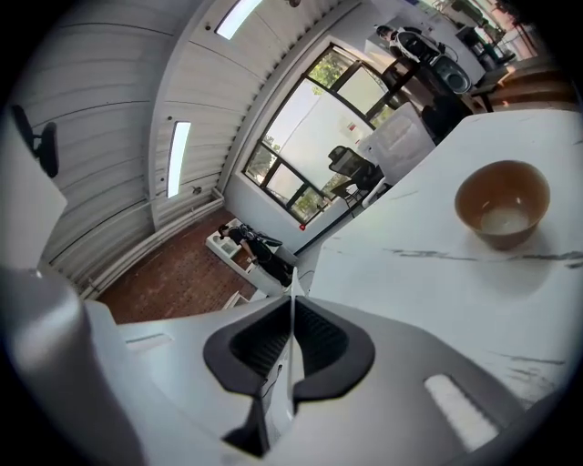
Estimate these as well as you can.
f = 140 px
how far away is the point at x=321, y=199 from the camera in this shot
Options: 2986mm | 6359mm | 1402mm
2986mm

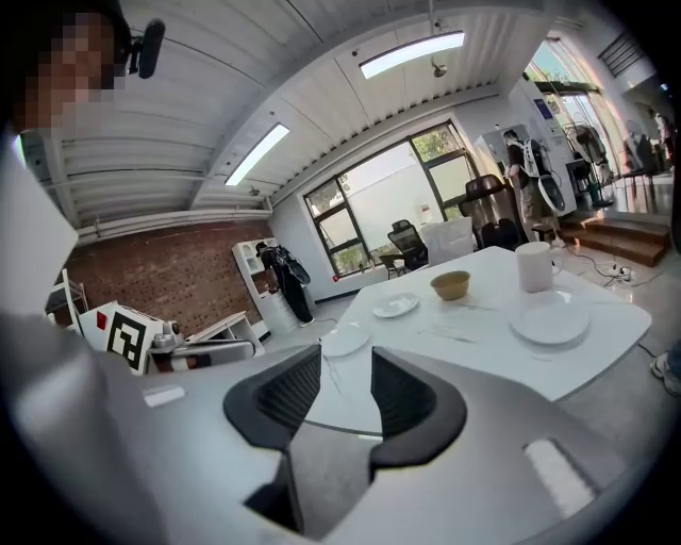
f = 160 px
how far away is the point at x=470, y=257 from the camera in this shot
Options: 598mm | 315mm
598mm

